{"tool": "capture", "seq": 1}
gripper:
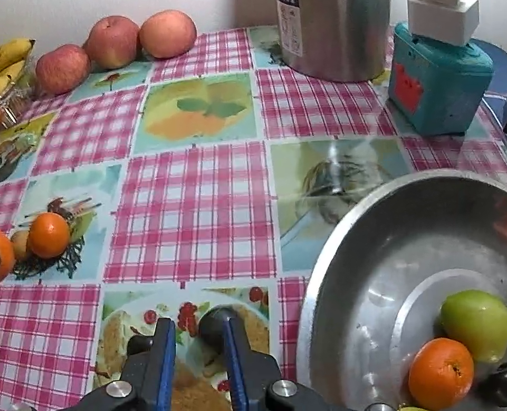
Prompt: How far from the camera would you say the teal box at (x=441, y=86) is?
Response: 21.9 centimetres

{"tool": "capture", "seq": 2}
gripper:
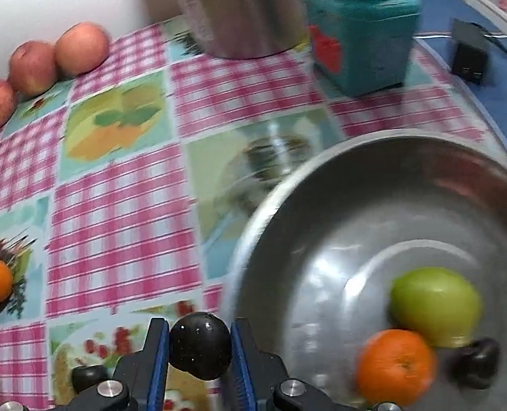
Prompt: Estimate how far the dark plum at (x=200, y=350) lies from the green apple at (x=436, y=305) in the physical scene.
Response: 11.0 centimetres

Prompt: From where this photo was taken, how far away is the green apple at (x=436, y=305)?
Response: 13.1 centimetres

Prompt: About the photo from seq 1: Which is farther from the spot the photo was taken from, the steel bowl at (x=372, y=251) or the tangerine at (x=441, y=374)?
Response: The steel bowl

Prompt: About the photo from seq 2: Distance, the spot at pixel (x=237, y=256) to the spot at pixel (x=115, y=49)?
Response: 35.7 centimetres

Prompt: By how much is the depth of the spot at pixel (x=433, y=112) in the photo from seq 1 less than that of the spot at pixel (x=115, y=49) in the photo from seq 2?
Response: 12.4 centimetres

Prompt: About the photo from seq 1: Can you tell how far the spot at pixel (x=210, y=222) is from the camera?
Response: 23.0 centimetres

